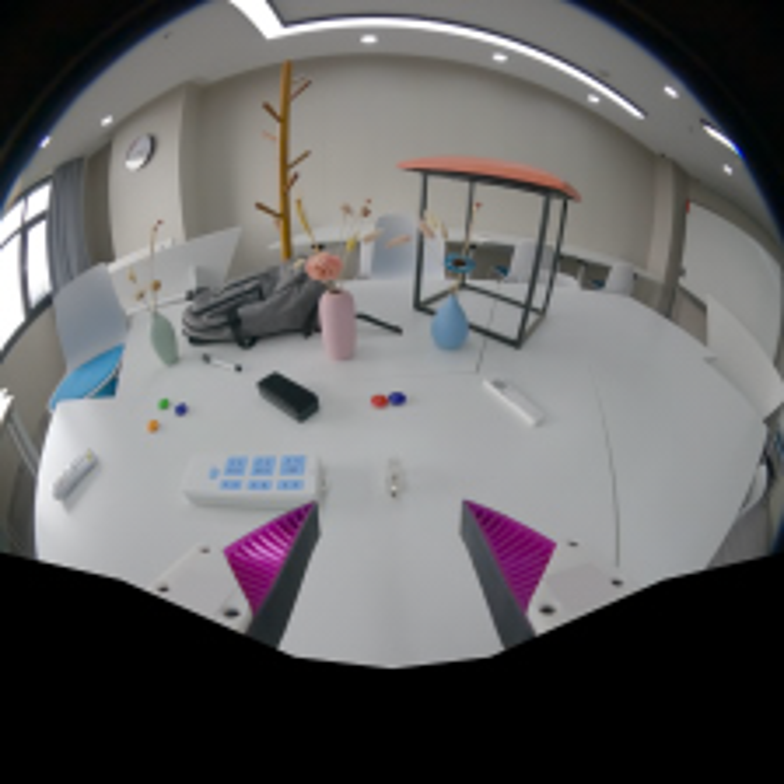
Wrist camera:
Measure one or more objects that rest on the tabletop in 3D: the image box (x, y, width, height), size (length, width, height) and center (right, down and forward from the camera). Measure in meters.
white remote control: [182, 452, 140, 59], [0.219, 0.079, 0.035], [-0.206, 0.133, 0.394] m

